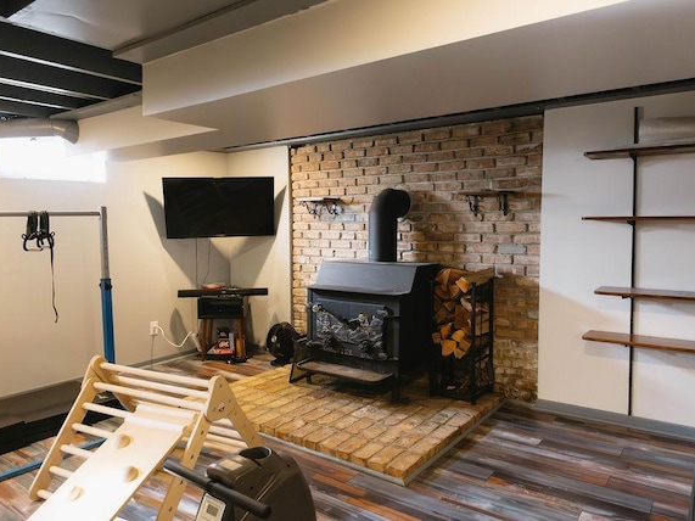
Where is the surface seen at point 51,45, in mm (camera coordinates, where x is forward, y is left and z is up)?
(2525, 1479, 1073)

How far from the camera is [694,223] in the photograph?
308cm

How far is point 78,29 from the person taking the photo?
216cm

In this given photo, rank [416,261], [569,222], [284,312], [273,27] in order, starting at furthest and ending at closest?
[284,312]
[416,261]
[569,222]
[273,27]

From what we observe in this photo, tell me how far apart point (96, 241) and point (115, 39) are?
256 centimetres

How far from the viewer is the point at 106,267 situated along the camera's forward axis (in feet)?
11.6

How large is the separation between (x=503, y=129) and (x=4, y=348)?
13.7ft

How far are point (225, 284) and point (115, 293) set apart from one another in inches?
49.4

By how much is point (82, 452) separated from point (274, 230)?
2.99 meters

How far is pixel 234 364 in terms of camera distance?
194 inches

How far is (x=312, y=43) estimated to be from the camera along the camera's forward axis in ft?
6.97

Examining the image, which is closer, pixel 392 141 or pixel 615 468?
pixel 615 468

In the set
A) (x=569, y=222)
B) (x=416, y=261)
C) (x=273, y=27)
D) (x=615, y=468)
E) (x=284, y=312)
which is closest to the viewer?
(x=273, y=27)

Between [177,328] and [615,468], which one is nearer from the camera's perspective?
[615,468]

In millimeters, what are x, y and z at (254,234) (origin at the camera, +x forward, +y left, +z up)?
(5098, 931, 263)

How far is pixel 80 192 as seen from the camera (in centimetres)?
436

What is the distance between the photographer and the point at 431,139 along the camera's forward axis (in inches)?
161

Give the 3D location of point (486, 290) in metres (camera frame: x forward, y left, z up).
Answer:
(3.78, -1.03, -0.22)

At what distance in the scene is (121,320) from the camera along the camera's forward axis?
4709 millimetres

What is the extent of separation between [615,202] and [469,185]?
1.03 meters

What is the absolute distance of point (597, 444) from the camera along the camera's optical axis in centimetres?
310

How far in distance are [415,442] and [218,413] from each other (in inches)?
50.7

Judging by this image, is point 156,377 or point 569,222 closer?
point 156,377
